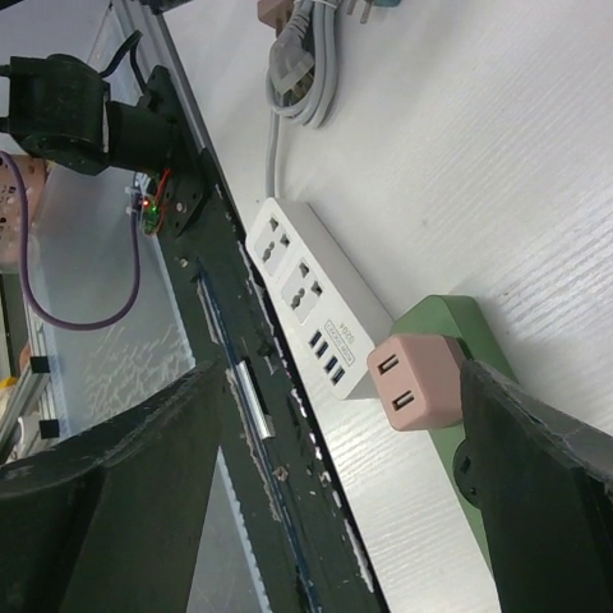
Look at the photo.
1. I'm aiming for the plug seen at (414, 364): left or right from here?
From what I can see, right.
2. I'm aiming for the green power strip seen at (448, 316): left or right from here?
From what I can see, right.
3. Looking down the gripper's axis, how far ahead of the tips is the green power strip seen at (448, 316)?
Estimated 0.09 meters.
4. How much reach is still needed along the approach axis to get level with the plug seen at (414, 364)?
Still 0.05 meters.
